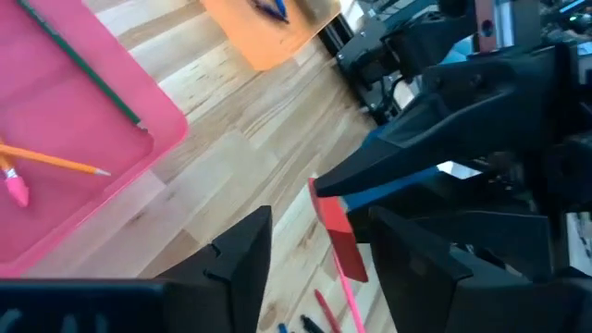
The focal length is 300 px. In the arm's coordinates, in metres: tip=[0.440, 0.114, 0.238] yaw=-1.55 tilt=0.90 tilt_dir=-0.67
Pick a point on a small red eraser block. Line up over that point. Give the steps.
Small red eraser block: at (327, 206)
Where the gripper would land: (151, 247)
Error right in the image ~ 0.009 m
Error up in the image ~ 0.008 m
Image right, in the arm's axes = (cos(yaw), sin(yaw)) = (cos(-1.55), sin(-1.55)) = (0.021, -1.000)
Image up, in the arm's axes = (-sin(yaw), cos(yaw)) = (1.000, 0.021)
Move = error right * image right + error up * image up = 0.009 * (0.021, -1.000) + 0.008 * (1.000, 0.021) = (0.008, -0.009) m
New position = tip + move = (0.440, 0.114) + (0.008, -0.009) = (0.448, 0.105) m
Distance to move = sqrt(0.008**2 + (-0.009)**2) = 0.012 m
Already lined up (within 0.02 m)? 0.012 < 0.02, so yes
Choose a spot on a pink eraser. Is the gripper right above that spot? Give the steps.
Pink eraser: at (15, 183)
Where the gripper would land: (151, 247)
Error right in the image ~ -0.112 m
Error up in the image ~ 0.046 m
Image right, in the arm's axes = (cos(yaw), sin(yaw)) = (cos(-1.55), sin(-1.55)) = (0.021, -1.000)
Image up, in the arm's axes = (-sin(yaw), cos(yaw)) = (1.000, 0.021)
Move = error right * image right + error up * image up = -0.112 * (0.021, -1.000) + 0.046 * (1.000, 0.021) = (0.044, 0.113) m
New position = tip + move = (0.440, 0.114) + (0.044, 0.113) = (0.484, 0.227) m
Distance to move = sqrt(0.044**2 + 0.113**2) = 0.121 m
Lined up (within 0.02 m)? 0.121 >= 0.02, so no
